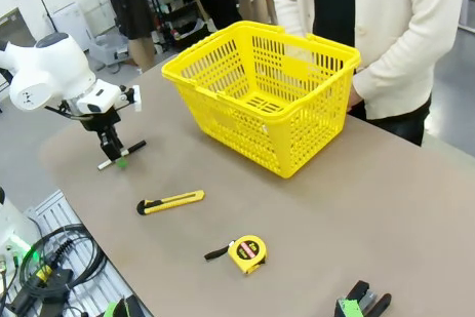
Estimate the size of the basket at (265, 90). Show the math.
Physical span ≈ 39.4 cm
Edges: (167, 62), (344, 121)
Span in pixels = √((344 - 167)² + (121 - 62)²) = 187 px
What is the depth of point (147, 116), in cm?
99.5
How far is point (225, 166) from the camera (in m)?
0.79
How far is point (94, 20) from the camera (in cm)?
384.1
